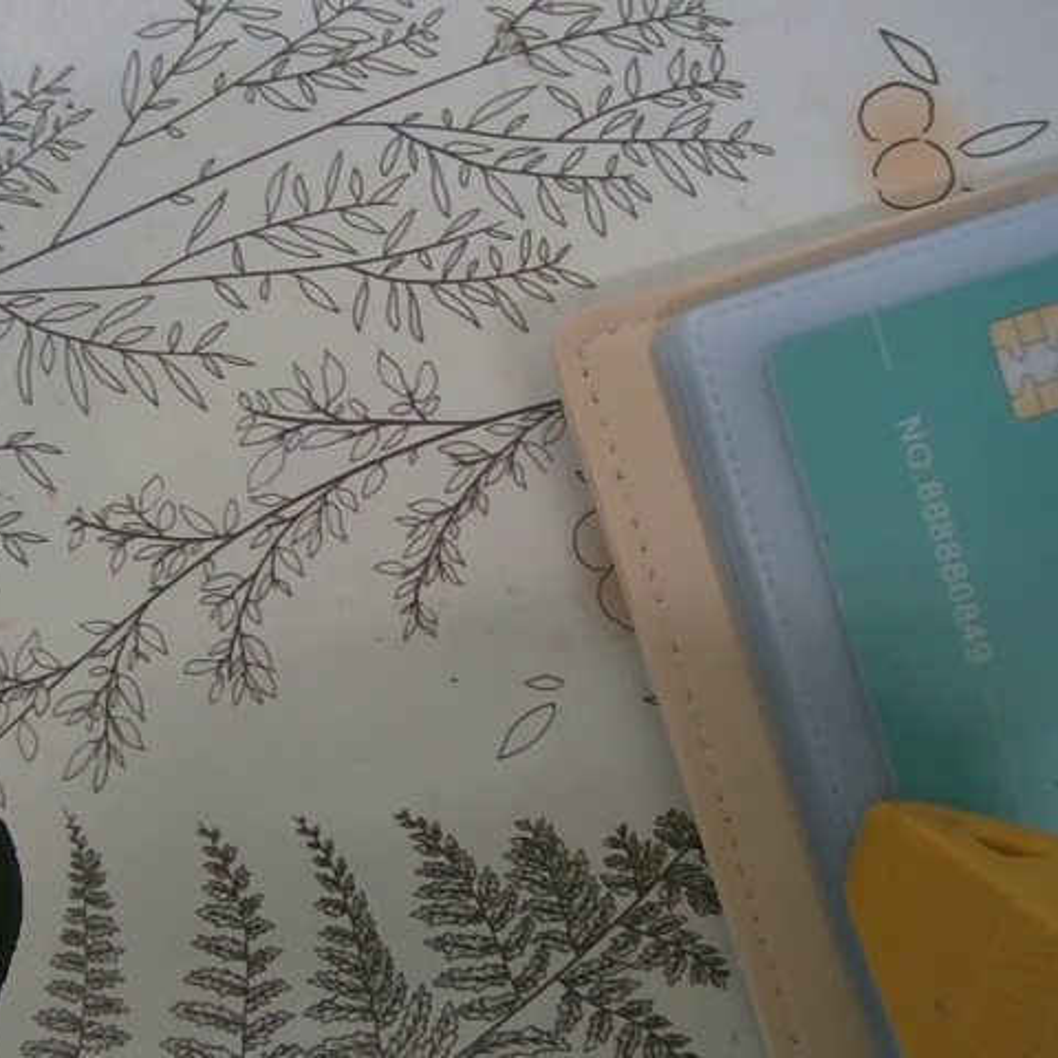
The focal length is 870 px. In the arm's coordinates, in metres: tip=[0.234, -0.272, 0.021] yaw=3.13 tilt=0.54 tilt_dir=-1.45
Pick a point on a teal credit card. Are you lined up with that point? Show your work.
Teal credit card: pixel (959, 417)
Where the gripper would land: (440, 820)
Gap right in the picture ≈ 0.061 m
Gap up in the picture ≈ 0.047 m
Picture right, in the arm's axes = (cos(yaw), sin(yaw)) = (cos(3.13), sin(3.13)) = (-1.000, 0.012)
Picture up, in the arm's axes = (-sin(yaw), cos(yaw)) = (-0.012, -1.000)
Move = gap right * picture right + gap up * picture up = 0.061 * (-1.000, 0.012) + 0.047 * (-0.012, -1.000) = (-0.062, -0.046) m
Goal = tip + move = (0.234, -0.272) + (-0.062, -0.046) = (0.172, -0.318) m
Length of the move = sqrt((-0.062)^2 + (-0.046)^2) = 0.077 m
Lined up (within 0.02 m)? 0.077 >= 0.02, so no
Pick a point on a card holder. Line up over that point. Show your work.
Card holder: pixel (812, 1012)
Where the gripper would land: (440, 820)
Gap right in the picture ≈ 0.044 m
Gap up in the picture ≈ -0.022 m
Picture right, in the arm's axes = (cos(yaw), sin(yaw)) = (cos(3.13), sin(3.13)) = (-1.000, 0.012)
Picture up, in the arm's axes = (-sin(yaw), cos(yaw)) = (-0.012, -1.000)
Move = gap right * picture right + gap up * picture up = 0.044 * (-1.000, 0.012) + (-0.022) * (-0.012, -1.000) = (-0.044, 0.023) m
Goal = tip + move = (0.234, -0.272) + (-0.044, 0.023) = (0.190, -0.249) m
Length of the move = sqrt((-0.044)^2 + 0.023^2) = 0.050 m
Lined up before moving (within 0.02 m)? 0.050 >= 0.02, so no
